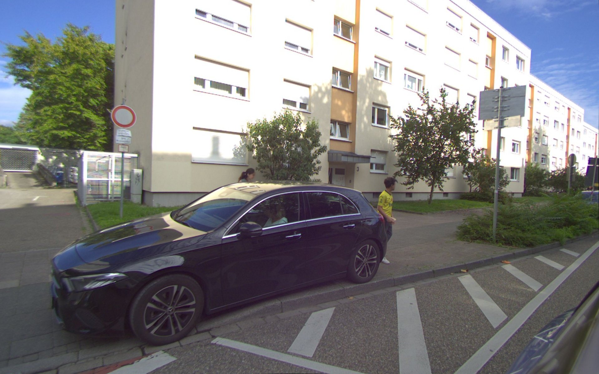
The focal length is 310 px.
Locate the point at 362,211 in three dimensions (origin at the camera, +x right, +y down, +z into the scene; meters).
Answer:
(0.96, 0.38, 4.43)

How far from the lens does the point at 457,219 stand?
1260 cm

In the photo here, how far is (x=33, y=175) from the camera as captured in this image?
31.3 m

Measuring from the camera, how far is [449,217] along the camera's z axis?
43.3 feet

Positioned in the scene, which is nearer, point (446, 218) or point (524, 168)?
point (446, 218)

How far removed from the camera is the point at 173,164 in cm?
1187

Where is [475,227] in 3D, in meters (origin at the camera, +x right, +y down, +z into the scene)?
(4.82, 1.13, 8.29)

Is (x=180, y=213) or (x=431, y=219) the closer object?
(x=180, y=213)

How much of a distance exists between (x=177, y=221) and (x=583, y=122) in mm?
76127

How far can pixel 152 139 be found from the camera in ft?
37.5

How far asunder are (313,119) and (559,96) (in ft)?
175

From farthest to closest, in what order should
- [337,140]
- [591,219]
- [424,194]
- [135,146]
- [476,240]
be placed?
[424,194]
[337,140]
[135,146]
[591,219]
[476,240]

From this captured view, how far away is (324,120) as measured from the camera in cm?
1623

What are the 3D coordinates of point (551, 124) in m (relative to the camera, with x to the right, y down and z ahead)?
(37.70, -8.34, 45.65)

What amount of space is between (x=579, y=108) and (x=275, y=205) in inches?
2815

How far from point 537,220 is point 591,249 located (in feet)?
4.34

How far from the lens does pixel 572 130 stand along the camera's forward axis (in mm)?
52613

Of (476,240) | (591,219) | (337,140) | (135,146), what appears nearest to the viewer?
(476,240)

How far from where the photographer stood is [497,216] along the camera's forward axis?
312 inches

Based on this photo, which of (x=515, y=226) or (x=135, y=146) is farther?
(x=135, y=146)

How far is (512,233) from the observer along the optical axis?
784 cm

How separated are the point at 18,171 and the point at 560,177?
67.8 metres

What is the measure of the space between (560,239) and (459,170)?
17.6 m
